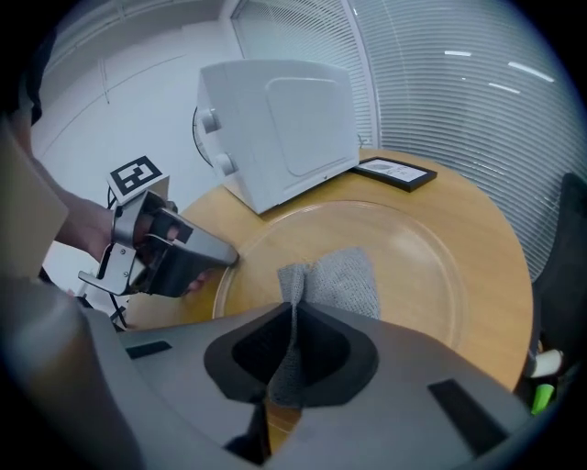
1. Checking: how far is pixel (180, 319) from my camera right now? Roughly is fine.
About 13 centimetres
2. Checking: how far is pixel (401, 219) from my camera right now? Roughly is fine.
About 15 centimetres
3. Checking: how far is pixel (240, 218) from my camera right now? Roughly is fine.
About 28 centimetres
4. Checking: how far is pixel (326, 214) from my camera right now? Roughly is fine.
About 21 centimetres
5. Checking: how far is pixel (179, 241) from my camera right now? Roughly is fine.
About 12 centimetres
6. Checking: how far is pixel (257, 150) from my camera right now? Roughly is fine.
About 18 centimetres
